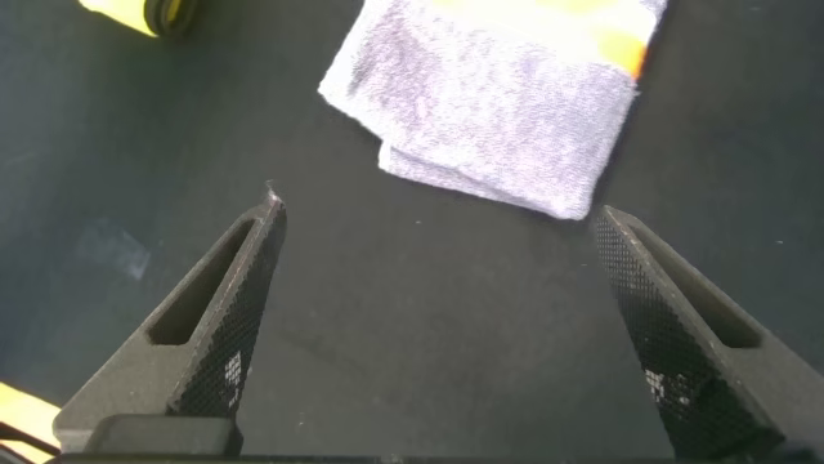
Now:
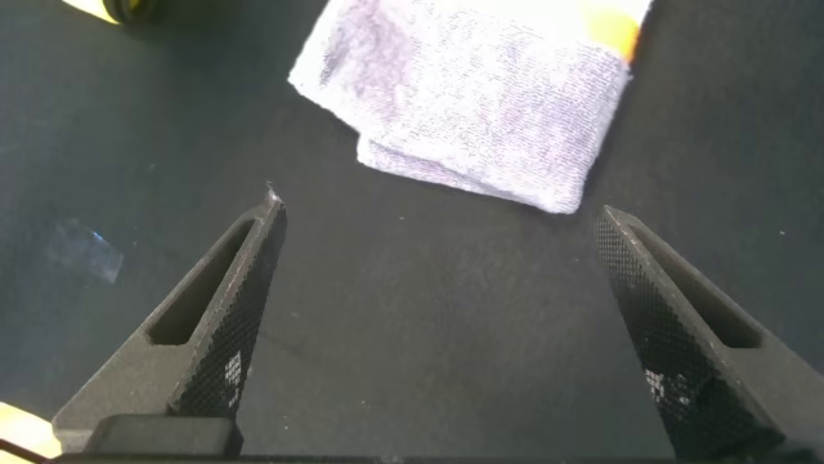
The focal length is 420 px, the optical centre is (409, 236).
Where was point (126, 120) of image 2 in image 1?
[158, 125]
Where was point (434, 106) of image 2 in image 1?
[453, 116]
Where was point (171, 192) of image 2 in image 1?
[198, 194]
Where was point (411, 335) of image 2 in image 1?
[424, 336]
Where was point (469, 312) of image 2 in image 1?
[480, 314]
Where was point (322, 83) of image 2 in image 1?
[350, 93]
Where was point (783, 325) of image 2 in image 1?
[783, 332]
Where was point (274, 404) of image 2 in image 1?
[289, 400]
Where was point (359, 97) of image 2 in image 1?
[384, 107]
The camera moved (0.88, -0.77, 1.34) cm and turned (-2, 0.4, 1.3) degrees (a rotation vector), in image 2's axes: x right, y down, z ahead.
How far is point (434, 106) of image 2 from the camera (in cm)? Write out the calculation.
Same point in image 1: (453, 116)
Lens distortion: small
With the camera's turn undone = (453, 116) rotated by (2, -0.4, -1.3) degrees = (448, 99)
Parallax in x = 448 - 434 = 14 px
Pixels from centre = 448 - 409 = 39 px
Depth = (focal length * move right - pixels from centre * move ahead) / parallax = (420 * 0.88 - 39 * 1.34) / 14 = (369.6 - 52.26) / 14 = 317.34 / 14 = 22.7 cm
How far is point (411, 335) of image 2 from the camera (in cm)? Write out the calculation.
Same point in image 1: (424, 336)
Lens distortion: small
With the camera's turn undone = (424, 336) rotated by (2, -0.4, -1.3) degrees = (423, 320)
Parallax in y = 320 - 335 = -15 px
Pixels from centre = 320 - 236 = 84 px
Depth = (focal length * move down - pixels from centre * move ahead) / parallax = (420 * (-0.77) - 84 * 1.34) / (-15) = (-323.4 - 112.56) / (-15) = -435.96 / (-15) = 29.1 cm
